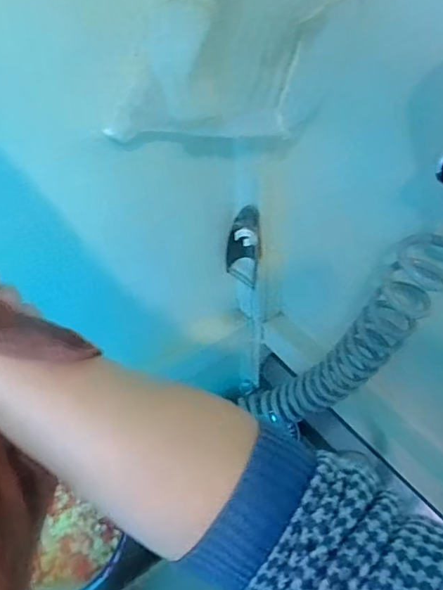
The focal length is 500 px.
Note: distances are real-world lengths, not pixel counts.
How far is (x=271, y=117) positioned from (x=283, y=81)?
35 mm

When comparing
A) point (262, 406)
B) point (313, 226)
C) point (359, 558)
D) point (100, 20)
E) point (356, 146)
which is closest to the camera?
point (359, 558)

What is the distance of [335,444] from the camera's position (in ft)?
2.629

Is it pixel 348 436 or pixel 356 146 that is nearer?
pixel 356 146

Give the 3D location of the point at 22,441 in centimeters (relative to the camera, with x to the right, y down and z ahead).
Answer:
(-9.5, 7.0, 23.5)

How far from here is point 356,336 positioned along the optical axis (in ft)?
1.961

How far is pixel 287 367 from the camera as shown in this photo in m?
0.835

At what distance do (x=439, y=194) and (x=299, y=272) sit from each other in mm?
257

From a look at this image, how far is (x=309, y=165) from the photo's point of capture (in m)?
0.597

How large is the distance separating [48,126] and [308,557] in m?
0.417

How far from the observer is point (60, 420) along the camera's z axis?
227 millimetres

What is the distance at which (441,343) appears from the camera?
53.2 centimetres

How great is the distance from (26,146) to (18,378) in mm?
313

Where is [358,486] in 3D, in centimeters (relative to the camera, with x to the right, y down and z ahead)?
(6.6, 9.2, 24.6)

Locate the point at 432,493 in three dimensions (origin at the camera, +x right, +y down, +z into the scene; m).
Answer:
(0.262, 0.247, 0.644)

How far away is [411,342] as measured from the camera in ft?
1.832

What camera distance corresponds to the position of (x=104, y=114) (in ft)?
1.575

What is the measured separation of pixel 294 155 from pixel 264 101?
0.126 m

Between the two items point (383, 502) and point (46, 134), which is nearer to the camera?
point (383, 502)

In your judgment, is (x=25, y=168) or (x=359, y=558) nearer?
(x=359, y=558)

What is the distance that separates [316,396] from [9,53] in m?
0.528

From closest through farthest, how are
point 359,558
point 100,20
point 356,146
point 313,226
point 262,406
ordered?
1. point 359,558
2. point 100,20
3. point 356,146
4. point 313,226
5. point 262,406

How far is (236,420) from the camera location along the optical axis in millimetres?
258
